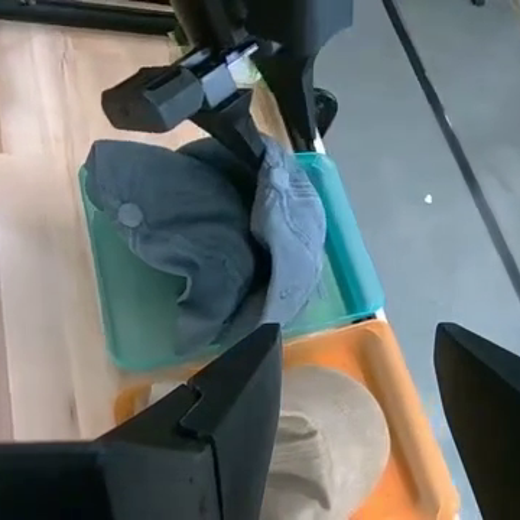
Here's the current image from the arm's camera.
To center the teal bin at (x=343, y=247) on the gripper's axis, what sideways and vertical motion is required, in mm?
right by 13 millimeters / down by 111 millimeters
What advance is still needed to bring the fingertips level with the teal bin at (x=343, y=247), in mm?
389 millimeters
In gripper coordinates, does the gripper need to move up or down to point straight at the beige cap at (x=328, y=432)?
down
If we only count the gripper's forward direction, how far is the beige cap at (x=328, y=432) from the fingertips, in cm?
21.3 centimeters
